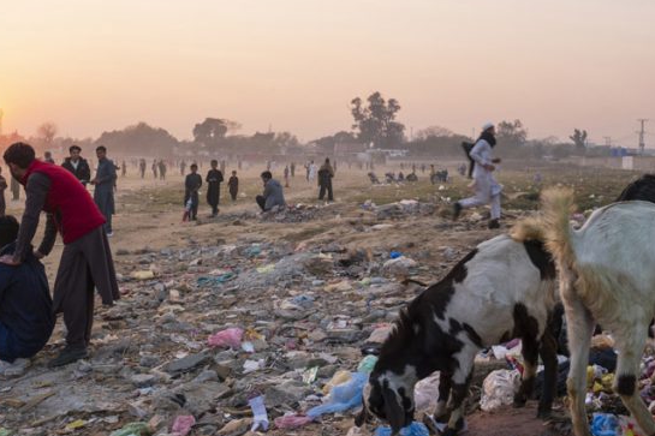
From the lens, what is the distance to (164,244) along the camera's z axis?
1642cm

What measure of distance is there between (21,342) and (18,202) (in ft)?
74.2

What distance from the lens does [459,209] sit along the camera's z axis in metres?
12.2

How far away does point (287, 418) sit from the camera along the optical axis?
548cm

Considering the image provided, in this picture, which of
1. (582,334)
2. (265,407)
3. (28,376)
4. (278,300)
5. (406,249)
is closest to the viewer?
(582,334)

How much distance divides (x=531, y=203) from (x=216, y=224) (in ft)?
28.6

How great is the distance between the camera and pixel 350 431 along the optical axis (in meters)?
4.91

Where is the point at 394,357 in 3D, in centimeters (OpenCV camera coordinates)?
(45, 91, 464)

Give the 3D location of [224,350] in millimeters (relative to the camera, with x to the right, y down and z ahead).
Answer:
(-1055, 1367, 7500)

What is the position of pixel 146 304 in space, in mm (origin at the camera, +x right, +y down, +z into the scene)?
(-2470, 1177, 9977)

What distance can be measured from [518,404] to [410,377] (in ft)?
2.92

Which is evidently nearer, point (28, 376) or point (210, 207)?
point (28, 376)

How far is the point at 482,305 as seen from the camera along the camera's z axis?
4.56m

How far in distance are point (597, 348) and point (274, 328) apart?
12.6 feet

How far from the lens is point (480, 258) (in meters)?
4.74

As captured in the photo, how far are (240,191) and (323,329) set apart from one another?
3057 centimetres

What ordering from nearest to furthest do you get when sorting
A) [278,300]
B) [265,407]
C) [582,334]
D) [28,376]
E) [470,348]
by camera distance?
[582,334], [470,348], [265,407], [28,376], [278,300]

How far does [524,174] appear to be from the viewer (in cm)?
5201

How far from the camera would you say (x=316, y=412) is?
5527mm

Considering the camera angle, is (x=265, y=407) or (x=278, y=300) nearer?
(x=265, y=407)

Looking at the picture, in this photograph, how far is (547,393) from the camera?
15.0 feet

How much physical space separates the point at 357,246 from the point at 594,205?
8421 millimetres

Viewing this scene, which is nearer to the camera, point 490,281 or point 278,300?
point 490,281
